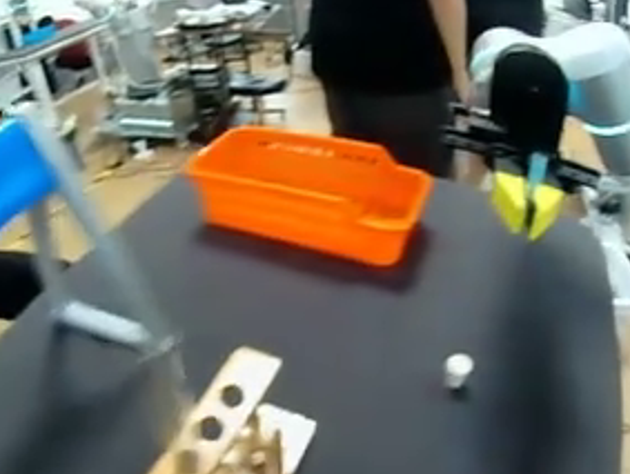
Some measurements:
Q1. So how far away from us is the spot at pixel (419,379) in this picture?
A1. 43.7 centimeters from the camera.

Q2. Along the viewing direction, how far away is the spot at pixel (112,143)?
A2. Close to 287.9 centimeters.

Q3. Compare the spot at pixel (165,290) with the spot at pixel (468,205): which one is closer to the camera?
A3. Looks like the spot at pixel (165,290).

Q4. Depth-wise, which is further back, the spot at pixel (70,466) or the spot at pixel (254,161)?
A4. My answer is the spot at pixel (254,161).

